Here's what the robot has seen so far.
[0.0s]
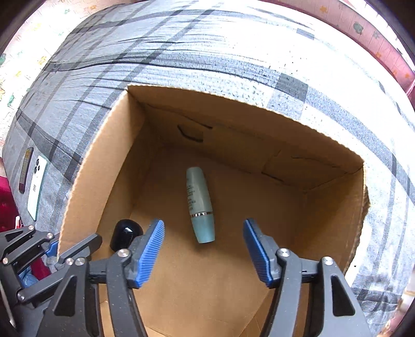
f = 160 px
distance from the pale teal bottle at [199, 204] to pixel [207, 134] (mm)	72
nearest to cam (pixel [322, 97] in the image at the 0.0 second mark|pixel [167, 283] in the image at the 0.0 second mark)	pixel [167, 283] in the image at the 0.0 second mark
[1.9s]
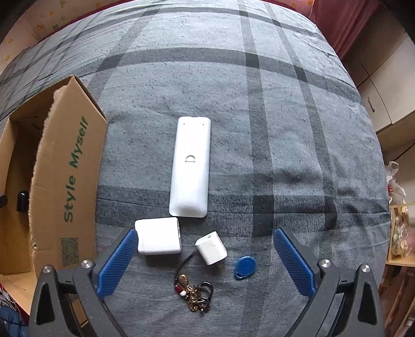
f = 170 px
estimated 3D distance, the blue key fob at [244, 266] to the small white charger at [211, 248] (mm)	53
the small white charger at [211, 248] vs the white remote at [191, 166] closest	small white charger
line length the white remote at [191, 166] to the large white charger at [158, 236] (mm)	89
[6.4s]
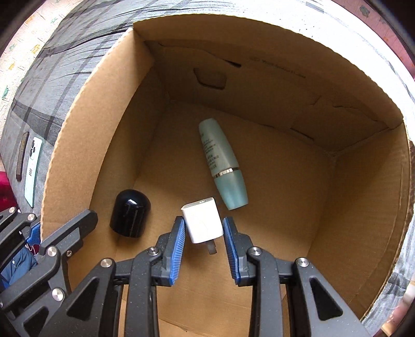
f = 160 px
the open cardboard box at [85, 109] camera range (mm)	71
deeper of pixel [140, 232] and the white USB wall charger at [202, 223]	pixel [140, 232]
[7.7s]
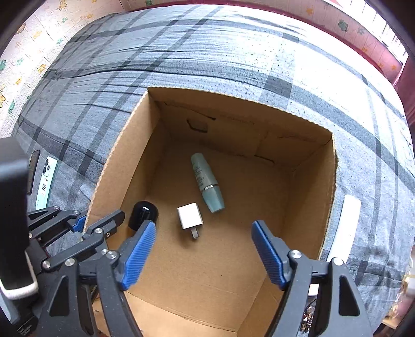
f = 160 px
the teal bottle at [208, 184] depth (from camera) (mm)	208
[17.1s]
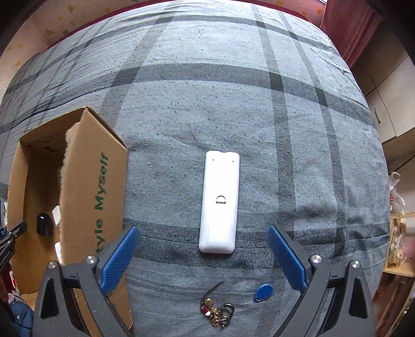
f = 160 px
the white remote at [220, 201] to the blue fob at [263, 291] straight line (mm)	146
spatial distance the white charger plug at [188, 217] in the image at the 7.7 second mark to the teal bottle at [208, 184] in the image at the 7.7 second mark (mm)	48
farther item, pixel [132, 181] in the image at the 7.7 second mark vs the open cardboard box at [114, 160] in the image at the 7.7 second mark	pixel [132, 181] in the image at the 7.7 second mark
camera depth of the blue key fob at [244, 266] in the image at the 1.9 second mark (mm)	173
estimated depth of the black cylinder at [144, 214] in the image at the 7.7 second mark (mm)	198
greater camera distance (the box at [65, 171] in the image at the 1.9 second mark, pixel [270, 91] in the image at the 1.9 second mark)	pixel [270, 91] in the image at the 1.9 second mark
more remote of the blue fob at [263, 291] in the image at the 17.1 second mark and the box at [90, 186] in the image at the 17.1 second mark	blue fob
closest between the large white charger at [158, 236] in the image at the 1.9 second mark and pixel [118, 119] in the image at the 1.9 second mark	large white charger at [158, 236] in the image at the 1.9 second mark
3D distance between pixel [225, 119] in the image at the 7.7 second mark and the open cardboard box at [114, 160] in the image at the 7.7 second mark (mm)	128
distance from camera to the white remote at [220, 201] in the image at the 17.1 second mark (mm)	195
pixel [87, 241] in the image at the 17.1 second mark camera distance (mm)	118
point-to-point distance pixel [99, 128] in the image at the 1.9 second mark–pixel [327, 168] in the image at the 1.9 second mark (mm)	351
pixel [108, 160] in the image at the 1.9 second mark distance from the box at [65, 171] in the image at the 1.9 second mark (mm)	81
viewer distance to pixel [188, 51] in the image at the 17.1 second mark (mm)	263
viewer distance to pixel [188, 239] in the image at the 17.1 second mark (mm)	196
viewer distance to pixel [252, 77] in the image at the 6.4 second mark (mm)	98
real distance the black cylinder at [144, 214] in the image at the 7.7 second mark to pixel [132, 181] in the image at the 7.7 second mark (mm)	46
